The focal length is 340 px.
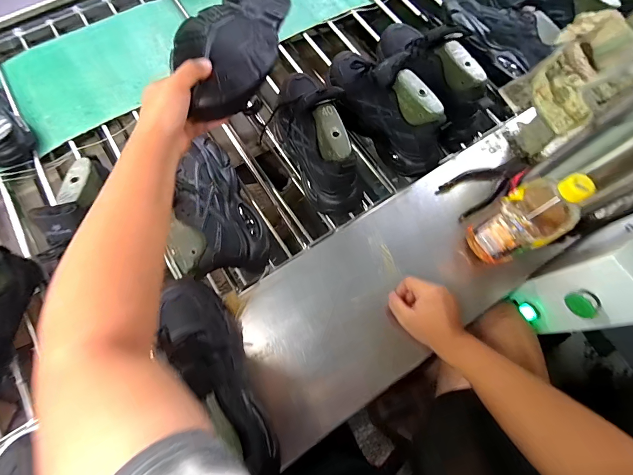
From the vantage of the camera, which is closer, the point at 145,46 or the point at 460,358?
the point at 460,358

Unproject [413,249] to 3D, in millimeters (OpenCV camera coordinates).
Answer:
(169, 19, 598)

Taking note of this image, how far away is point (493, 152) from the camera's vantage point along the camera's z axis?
66.5 cm

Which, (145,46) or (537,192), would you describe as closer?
(537,192)

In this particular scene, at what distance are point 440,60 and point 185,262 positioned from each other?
577 mm

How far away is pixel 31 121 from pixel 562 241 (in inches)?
42.18

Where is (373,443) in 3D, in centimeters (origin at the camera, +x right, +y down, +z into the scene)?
(18.9, 69.2, 118.1)

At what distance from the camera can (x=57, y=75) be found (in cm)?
74.3

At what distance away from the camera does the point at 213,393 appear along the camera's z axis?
38.5 cm

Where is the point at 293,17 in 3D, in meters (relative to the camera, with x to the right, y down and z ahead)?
(-0.059, -0.550, 0.812)

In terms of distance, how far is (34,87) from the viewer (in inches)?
28.79

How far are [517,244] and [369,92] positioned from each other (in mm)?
361

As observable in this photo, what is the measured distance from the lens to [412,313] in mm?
495

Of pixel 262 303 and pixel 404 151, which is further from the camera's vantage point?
pixel 404 151

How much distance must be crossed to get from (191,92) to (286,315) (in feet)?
1.133

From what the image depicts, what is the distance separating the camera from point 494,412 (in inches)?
17.60

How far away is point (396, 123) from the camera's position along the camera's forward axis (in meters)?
0.608

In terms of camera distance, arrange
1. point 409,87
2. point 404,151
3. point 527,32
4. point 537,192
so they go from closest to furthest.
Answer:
point 537,192
point 409,87
point 404,151
point 527,32

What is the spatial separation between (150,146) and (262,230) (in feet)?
0.849

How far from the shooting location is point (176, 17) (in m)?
0.812

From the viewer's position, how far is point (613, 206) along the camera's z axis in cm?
63.7

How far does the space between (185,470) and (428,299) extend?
1.252ft

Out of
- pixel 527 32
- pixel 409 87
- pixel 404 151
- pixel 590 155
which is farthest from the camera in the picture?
pixel 527 32
